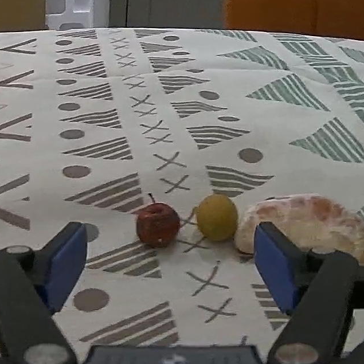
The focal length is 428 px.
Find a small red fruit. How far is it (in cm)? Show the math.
Location: (158, 226)
Endpoints: (135, 226), (181, 224)
Apparent span = sqrt((181 - 135)^2 + (226 - 224)^2) = 46 px
True span ≈ 2.6 cm
Distance from the camera = focal length * true span / apparent span = 428 * 2.6 / 46 = 24.2 cm
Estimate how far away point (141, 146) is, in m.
0.311
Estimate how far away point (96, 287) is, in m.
0.214
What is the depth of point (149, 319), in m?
0.201
